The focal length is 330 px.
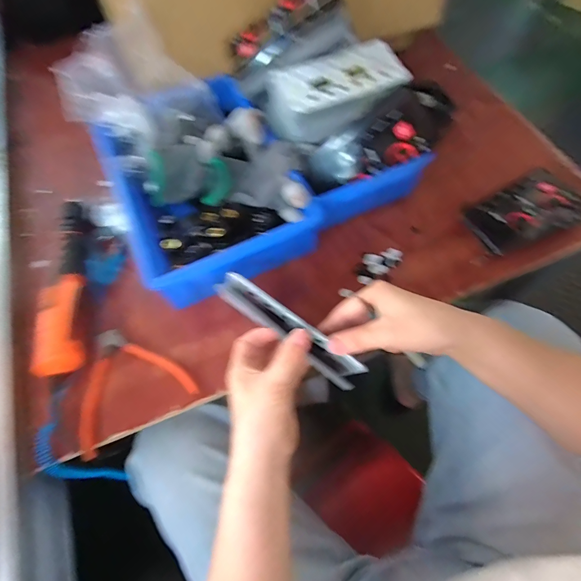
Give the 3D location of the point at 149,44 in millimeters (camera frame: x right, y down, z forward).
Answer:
(-181, -315, 425)

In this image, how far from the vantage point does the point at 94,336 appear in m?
0.383

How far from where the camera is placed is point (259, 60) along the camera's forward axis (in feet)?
1.349

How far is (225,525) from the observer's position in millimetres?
253

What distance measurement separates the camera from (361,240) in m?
0.445

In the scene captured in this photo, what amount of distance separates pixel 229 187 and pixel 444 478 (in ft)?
1.465

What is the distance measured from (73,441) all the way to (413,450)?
638 mm

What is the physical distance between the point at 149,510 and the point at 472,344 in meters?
0.394

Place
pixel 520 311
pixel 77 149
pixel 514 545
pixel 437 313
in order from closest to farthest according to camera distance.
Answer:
1. pixel 437 313
2. pixel 514 545
3. pixel 520 311
4. pixel 77 149

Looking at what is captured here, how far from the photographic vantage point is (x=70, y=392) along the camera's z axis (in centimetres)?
36.0

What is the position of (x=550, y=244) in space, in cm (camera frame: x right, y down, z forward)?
(33.2, -5.9, 42.3)

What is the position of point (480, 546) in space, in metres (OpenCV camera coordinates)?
(0.208, 0.280, 0.363)

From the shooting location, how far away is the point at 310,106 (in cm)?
38.1

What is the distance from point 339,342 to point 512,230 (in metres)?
0.296

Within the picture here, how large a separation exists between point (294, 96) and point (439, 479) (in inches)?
19.19

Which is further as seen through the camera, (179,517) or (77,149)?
(77,149)

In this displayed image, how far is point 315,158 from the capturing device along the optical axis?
426 mm

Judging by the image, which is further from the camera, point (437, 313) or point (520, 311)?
point (520, 311)

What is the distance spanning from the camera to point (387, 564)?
36.6 cm

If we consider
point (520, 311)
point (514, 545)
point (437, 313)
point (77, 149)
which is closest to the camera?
point (437, 313)

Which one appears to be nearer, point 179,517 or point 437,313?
point 437,313

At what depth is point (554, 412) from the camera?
28.9cm

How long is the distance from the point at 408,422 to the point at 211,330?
1.726 feet
